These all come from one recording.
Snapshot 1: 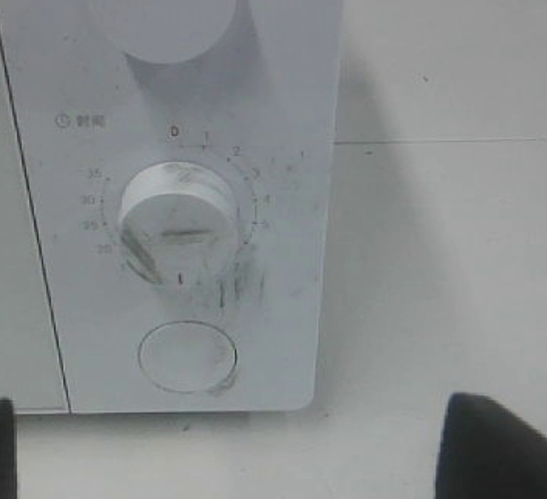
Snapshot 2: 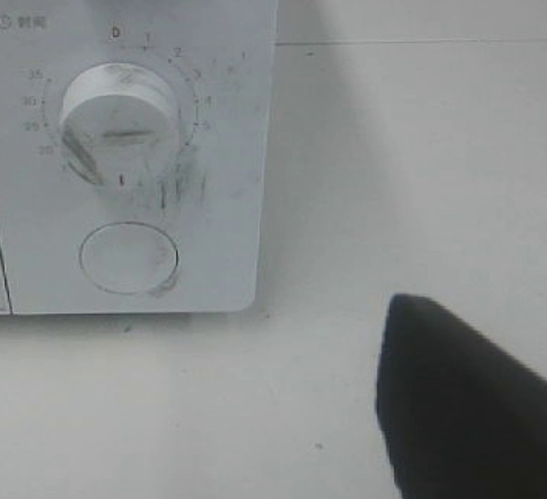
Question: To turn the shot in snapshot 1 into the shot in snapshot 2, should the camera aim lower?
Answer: Yes

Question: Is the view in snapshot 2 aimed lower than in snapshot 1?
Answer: Yes

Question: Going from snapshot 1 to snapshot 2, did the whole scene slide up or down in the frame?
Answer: Up

